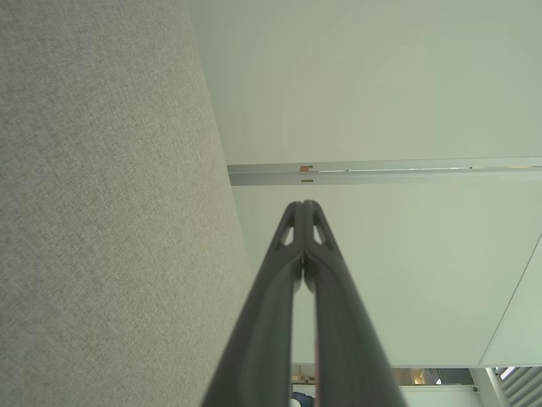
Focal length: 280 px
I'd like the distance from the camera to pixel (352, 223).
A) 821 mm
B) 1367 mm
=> A) 821 mm
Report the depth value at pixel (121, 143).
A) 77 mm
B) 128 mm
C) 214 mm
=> C) 214 mm
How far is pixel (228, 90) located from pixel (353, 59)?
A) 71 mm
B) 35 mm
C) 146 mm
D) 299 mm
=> D) 299 mm
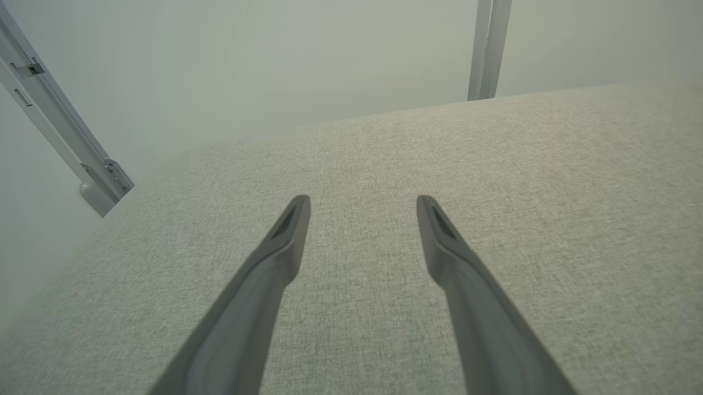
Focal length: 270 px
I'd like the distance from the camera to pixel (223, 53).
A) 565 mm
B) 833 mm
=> A) 565 mm
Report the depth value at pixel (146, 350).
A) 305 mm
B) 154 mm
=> B) 154 mm
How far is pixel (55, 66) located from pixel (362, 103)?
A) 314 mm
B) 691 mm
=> B) 691 mm
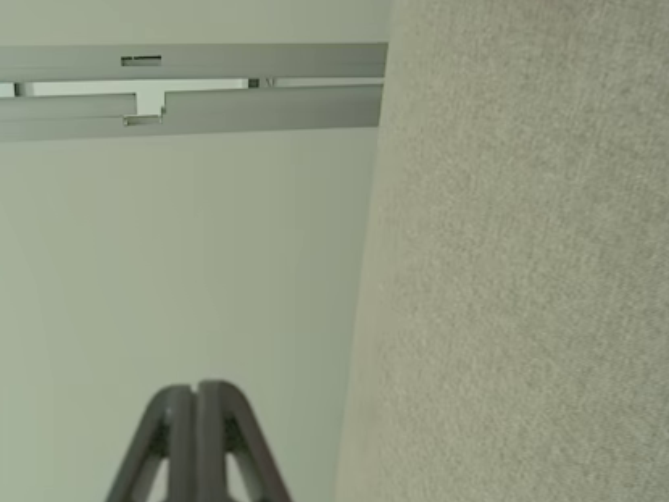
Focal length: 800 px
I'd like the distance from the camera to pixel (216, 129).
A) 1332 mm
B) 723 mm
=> B) 723 mm
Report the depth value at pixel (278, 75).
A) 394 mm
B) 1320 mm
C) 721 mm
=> C) 721 mm
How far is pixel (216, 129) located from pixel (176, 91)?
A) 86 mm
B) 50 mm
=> B) 50 mm
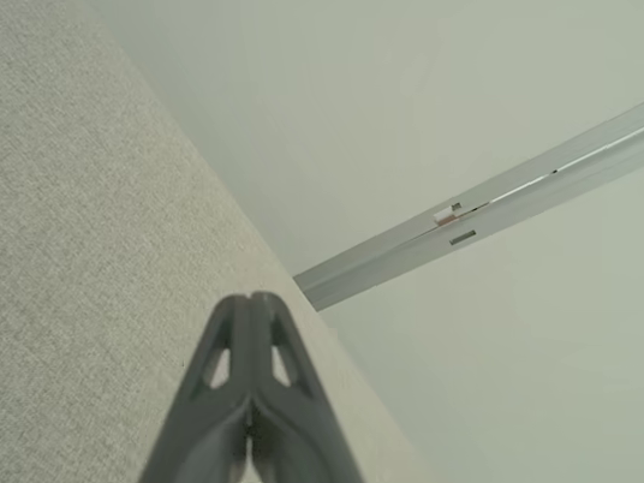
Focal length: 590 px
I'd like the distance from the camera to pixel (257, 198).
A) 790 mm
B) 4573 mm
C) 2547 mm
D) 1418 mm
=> A) 790 mm
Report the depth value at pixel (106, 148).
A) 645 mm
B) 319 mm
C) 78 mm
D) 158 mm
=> B) 319 mm
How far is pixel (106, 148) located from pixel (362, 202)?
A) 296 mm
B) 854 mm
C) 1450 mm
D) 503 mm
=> D) 503 mm
